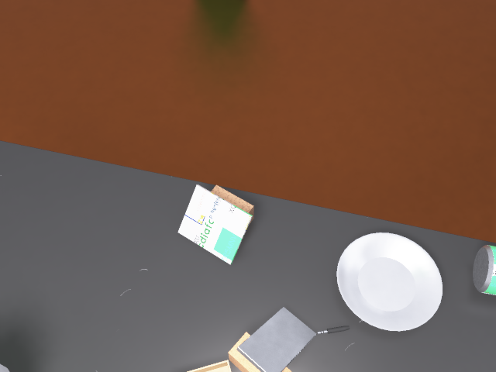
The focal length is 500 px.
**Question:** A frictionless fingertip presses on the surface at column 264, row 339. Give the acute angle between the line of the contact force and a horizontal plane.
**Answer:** Roughly 59 deg

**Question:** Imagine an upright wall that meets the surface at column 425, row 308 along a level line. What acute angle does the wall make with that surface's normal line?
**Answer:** Roughly 29 deg

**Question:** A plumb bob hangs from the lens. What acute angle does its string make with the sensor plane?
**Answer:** Roughly 57 deg

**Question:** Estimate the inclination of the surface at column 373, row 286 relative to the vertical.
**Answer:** Roughly 90 deg

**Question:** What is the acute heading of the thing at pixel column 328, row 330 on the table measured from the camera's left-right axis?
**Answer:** Roughly 9 deg

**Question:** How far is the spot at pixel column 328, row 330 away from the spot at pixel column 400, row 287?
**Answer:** Roughly 5 inches

